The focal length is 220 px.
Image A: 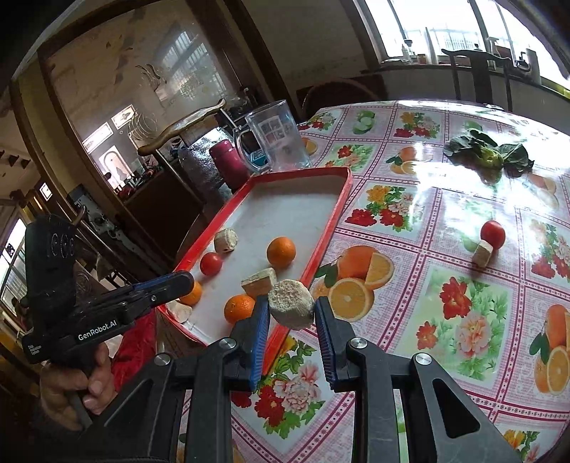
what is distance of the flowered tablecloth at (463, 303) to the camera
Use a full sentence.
The camera sees the flowered tablecloth at (463, 303) at a depth of 14.7 centimeters.
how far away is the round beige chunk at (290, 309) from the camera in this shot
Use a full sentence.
The camera depth at the round beige chunk at (290, 309) is 11.0 centimeters.
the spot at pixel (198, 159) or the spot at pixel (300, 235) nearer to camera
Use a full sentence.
Between the spot at pixel (198, 159) and the spot at pixel (300, 235), the one more in the foreground is the spot at pixel (300, 235).
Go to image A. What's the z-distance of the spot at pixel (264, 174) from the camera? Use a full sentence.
The spot at pixel (264, 174) appears at a camera distance of 40.1 centimeters.
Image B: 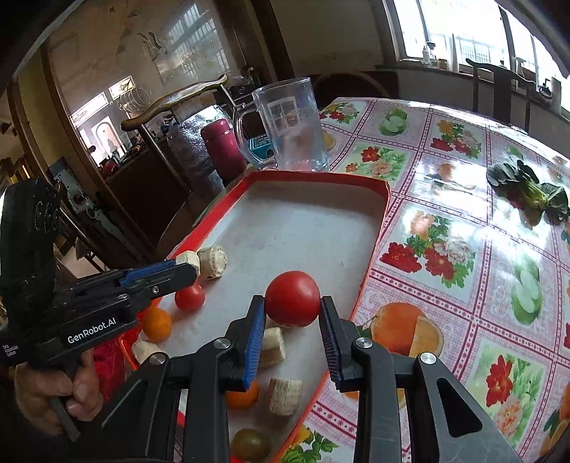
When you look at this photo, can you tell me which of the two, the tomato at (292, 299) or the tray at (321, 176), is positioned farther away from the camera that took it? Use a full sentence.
Given the tomato at (292, 299) and the tray at (321, 176), the farther one from the lens is the tray.
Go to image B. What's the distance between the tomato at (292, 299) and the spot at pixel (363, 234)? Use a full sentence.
Measured in 3D, the distance from the tomato at (292, 299) to the spot at pixel (363, 234) is 13.9 centimeters.
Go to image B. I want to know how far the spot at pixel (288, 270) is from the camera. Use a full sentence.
In camera coordinates, the spot at pixel (288, 270) has a depth of 21.6 centimeters.
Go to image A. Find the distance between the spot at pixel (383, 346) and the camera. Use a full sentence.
The spot at pixel (383, 346) appears at a camera distance of 15.8 centimeters.
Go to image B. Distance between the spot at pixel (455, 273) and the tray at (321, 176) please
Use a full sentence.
The Euclidean distance from the spot at pixel (455, 273) to the tray at (321, 176) measures 19.5 centimeters.
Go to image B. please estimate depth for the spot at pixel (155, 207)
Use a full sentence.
Along the camera's viewing axis, the spot at pixel (155, 207) is 100.2 centimeters out.
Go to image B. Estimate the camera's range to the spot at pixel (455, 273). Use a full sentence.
The estimated depth of the spot at pixel (455, 273) from the camera is 16.1 centimeters.
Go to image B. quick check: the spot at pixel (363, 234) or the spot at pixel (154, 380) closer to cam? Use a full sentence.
Of the spot at pixel (363, 234) and the spot at pixel (154, 380), the camera is closer to the spot at pixel (154, 380).
